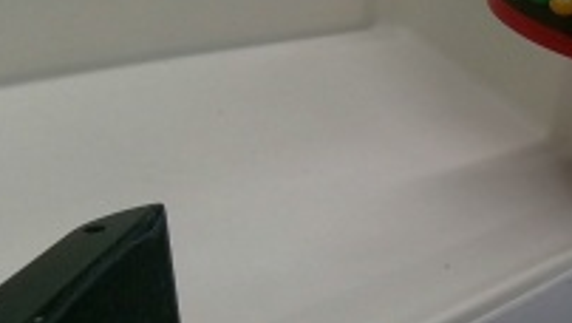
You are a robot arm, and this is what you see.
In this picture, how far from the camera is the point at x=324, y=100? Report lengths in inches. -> 10.7 in
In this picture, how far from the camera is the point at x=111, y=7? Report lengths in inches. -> 10.8 in
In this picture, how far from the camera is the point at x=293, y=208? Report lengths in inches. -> 8.5 in
